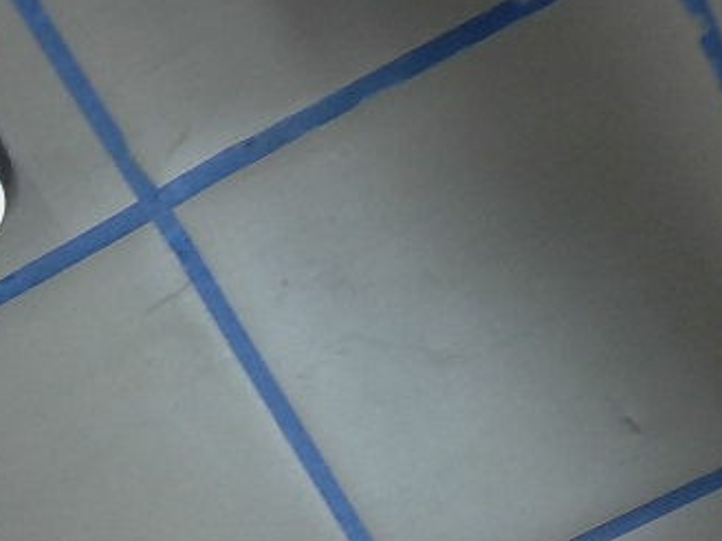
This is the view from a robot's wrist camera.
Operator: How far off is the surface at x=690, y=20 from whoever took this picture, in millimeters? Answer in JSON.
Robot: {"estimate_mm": 426}
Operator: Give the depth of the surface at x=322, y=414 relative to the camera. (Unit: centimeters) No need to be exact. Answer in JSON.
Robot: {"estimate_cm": 46}
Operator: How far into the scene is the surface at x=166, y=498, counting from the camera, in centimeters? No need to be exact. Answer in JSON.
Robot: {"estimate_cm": 47}
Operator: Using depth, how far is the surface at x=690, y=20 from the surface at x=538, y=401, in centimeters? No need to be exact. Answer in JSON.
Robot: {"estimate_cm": 18}
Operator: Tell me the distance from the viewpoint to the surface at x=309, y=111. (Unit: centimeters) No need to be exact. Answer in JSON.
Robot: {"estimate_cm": 43}
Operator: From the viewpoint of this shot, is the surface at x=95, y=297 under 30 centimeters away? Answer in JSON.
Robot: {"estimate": false}
